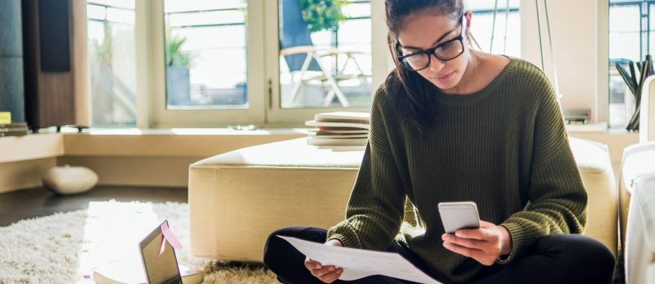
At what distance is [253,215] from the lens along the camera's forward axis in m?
1.98

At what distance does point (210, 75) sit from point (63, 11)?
103 centimetres

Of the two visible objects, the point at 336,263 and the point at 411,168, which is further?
the point at 411,168

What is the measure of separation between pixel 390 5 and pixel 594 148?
112 cm

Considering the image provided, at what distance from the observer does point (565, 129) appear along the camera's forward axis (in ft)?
4.43

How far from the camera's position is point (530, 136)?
133cm

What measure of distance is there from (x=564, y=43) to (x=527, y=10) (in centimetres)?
28

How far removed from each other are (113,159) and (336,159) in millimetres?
2698

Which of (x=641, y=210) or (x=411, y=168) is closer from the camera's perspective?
(x=641, y=210)

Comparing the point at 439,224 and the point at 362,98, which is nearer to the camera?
the point at 439,224

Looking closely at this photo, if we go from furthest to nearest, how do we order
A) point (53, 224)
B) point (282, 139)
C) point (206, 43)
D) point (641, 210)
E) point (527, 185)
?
1. point (206, 43)
2. point (282, 139)
3. point (53, 224)
4. point (527, 185)
5. point (641, 210)

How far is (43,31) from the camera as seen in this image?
4.00 meters

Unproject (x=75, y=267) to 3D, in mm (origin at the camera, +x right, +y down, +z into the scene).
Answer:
(-807, 403, 2111)

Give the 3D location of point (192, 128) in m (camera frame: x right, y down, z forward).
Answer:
(-0.91, -0.09, 4.43)

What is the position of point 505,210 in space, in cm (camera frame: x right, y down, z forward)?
(36, 14, 135)

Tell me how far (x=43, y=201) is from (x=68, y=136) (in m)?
0.69

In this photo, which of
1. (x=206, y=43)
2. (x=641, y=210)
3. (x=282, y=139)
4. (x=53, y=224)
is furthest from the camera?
(x=206, y=43)

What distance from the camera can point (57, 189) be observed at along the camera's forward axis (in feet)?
12.5

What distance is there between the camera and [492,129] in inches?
53.5

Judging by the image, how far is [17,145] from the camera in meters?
3.81

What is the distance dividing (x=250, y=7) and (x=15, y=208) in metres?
1.90

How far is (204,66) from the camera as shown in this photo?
4.55 meters

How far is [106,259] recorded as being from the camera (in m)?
2.23
